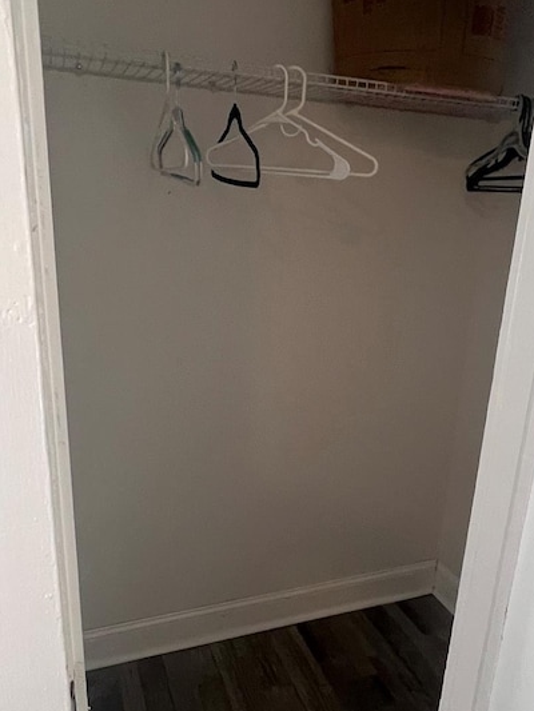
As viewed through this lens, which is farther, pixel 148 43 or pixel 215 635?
pixel 215 635

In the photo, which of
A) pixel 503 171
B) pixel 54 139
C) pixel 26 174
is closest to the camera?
pixel 26 174

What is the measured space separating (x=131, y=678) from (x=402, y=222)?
62.7 inches

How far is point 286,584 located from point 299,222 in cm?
120

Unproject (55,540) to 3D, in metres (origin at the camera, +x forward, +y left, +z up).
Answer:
(0.64, 0.20, -0.18)

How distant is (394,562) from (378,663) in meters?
0.39

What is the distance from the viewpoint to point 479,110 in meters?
1.81

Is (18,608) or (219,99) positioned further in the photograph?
(219,99)

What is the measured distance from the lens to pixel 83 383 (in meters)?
1.82

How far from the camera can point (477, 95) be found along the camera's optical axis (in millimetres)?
1637

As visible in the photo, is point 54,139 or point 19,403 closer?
point 19,403

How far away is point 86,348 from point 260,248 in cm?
54

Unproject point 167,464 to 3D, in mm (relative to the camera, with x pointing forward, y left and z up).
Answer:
(1963, 287, -322)

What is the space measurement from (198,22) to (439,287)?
39.1 inches

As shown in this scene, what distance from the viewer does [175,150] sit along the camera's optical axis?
1.77 meters

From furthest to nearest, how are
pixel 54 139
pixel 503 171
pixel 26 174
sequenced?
pixel 503 171 → pixel 54 139 → pixel 26 174

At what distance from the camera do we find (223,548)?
2115mm

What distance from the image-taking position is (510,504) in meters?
0.96

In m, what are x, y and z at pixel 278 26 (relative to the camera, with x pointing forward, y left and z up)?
(1.73, -0.03, 0.82)

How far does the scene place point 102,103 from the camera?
5.42 feet

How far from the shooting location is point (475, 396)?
2.17 metres

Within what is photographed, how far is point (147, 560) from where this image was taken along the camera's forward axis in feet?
6.68

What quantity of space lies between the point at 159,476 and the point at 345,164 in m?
1.01
